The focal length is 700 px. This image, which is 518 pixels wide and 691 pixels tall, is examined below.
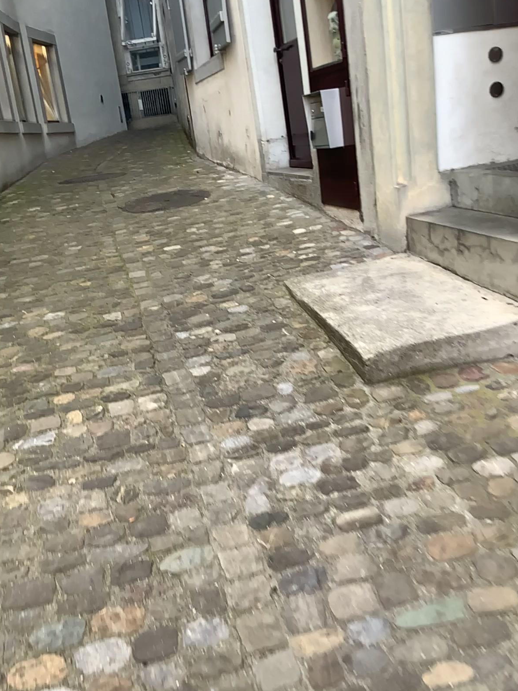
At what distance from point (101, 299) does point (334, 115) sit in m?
1.68

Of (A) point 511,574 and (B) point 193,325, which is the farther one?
(B) point 193,325

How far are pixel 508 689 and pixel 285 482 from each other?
794 mm

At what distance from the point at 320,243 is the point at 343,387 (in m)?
1.63

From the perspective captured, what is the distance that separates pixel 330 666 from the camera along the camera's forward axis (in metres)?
1.43

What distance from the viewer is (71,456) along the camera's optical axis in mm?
2195

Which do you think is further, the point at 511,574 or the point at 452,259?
the point at 452,259

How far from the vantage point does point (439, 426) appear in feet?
7.00

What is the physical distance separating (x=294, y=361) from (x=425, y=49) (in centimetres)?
174

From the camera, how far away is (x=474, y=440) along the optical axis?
2055 millimetres

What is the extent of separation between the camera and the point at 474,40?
329 cm

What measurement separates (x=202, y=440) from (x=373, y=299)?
103cm

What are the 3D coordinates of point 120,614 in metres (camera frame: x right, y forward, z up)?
(-0.31, 1.61, -0.61)

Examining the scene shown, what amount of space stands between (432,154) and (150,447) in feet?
6.94

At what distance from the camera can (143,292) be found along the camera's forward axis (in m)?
3.51

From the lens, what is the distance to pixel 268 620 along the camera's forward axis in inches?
61.4

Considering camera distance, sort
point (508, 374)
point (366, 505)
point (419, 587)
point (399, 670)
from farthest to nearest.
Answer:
point (508, 374)
point (366, 505)
point (419, 587)
point (399, 670)

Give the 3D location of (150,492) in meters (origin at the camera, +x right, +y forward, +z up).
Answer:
(-0.31, 1.99, -0.42)

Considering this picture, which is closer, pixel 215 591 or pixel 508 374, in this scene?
pixel 215 591

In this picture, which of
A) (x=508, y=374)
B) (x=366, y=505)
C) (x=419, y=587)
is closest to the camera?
(x=419, y=587)

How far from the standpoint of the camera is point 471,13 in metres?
3.25

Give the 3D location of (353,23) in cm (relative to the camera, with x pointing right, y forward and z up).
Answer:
(45, 331, 154)

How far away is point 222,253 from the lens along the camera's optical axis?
3.96m
